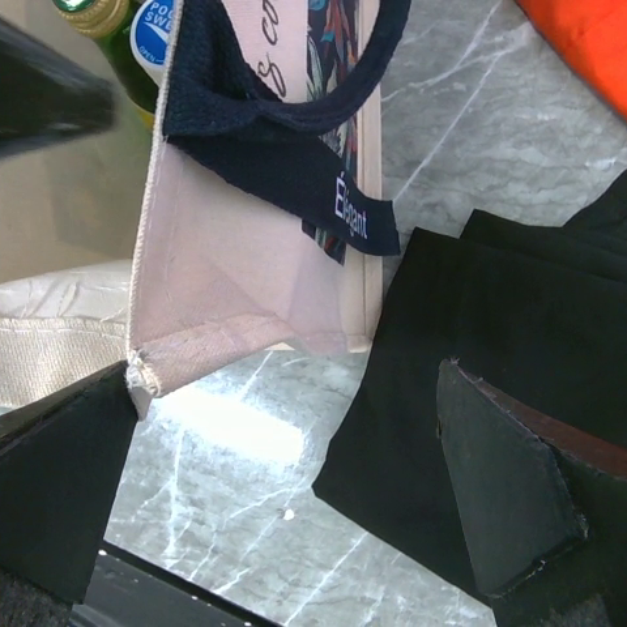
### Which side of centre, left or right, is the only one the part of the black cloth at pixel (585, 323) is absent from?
Left

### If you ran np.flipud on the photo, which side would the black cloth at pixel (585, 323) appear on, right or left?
Right

